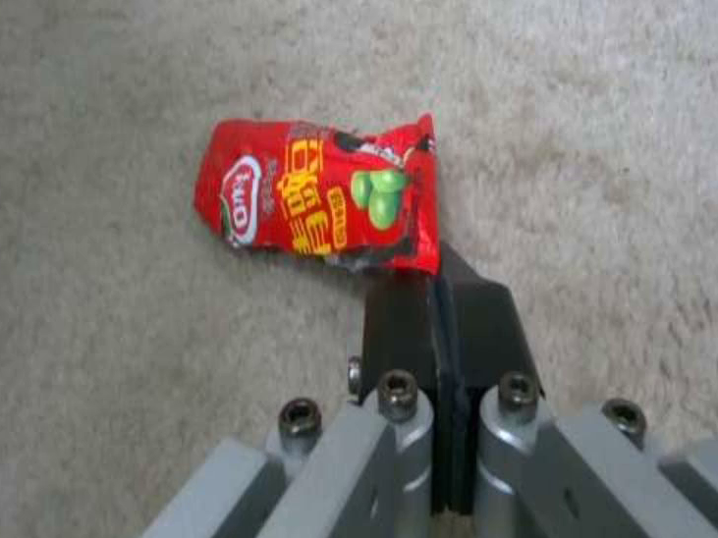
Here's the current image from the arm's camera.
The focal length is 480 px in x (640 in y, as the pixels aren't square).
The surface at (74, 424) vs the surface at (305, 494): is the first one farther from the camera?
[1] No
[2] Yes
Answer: 2
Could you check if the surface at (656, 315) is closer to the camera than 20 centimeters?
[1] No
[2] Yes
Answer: 2
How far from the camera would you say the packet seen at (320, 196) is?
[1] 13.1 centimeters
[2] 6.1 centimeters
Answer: 1
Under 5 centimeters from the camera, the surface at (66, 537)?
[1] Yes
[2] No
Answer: 2
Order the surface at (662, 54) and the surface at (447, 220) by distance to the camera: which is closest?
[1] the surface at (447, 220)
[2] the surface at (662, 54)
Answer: 1
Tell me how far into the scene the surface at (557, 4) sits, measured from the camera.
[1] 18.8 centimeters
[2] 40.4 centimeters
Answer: 1
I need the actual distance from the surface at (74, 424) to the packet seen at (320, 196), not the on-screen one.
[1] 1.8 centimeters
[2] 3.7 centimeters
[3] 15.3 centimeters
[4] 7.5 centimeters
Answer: 4
